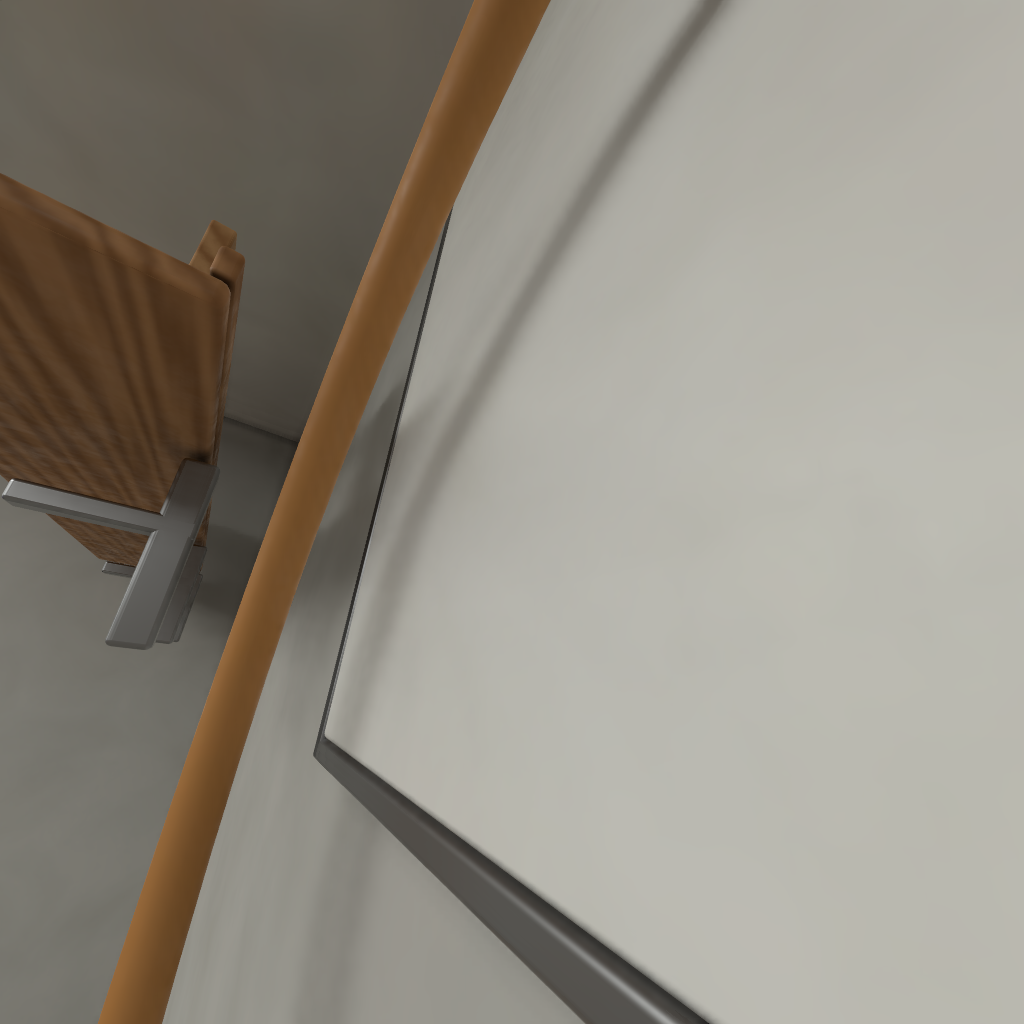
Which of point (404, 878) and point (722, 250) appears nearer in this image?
point (722, 250)

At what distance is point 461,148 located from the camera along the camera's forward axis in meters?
0.276

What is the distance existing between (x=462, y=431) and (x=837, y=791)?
31.0 cm

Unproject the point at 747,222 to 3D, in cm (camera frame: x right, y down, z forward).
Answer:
(9.1, -11.2, 17.3)

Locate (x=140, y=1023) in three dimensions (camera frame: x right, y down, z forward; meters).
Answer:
(-0.228, 0.314, 0.274)

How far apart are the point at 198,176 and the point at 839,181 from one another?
1.512 metres

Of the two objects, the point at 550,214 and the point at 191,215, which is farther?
the point at 191,215

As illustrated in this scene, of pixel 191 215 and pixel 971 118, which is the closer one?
pixel 971 118

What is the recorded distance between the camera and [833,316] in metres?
0.134

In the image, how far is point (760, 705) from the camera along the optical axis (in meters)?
0.118

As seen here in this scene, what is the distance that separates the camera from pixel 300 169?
1072 mm

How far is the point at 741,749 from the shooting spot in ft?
0.390

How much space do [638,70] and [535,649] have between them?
1.213 ft

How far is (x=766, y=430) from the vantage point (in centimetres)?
14.0

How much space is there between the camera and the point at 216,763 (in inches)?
12.74

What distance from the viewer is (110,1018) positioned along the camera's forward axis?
271 millimetres

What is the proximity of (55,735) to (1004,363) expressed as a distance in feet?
8.583

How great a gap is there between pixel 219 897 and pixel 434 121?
1064 mm

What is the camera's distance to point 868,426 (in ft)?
0.383

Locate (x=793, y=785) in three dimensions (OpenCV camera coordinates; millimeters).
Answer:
(67, 66, 107)

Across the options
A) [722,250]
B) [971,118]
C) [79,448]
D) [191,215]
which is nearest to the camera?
[971,118]

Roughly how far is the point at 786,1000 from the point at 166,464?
2.967 ft

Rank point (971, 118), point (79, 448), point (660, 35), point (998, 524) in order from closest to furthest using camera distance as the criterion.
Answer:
1. point (998, 524)
2. point (971, 118)
3. point (660, 35)
4. point (79, 448)
